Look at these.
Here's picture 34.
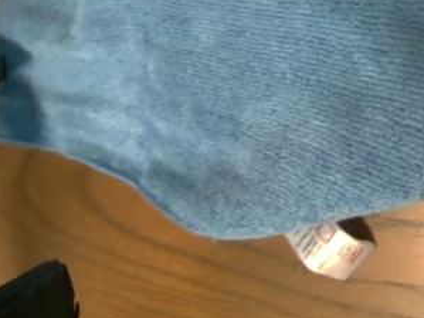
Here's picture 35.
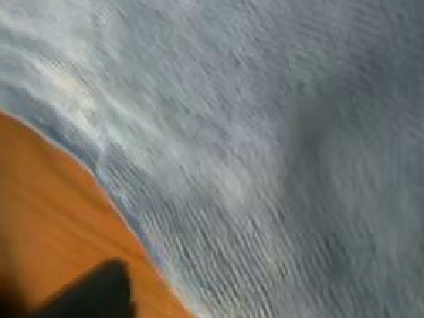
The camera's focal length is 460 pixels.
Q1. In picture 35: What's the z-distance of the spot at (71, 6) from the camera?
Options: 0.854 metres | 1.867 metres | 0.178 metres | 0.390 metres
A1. 0.178 metres

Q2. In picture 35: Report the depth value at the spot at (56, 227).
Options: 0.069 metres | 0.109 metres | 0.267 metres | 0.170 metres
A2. 0.267 metres

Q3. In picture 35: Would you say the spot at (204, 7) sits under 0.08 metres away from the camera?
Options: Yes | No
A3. No

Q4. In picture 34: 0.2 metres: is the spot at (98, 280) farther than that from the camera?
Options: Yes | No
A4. Yes

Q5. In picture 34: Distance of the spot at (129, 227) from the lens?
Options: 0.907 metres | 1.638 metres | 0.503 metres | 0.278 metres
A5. 0.278 metres

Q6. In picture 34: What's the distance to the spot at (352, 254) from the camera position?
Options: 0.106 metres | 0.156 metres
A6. 0.156 metres

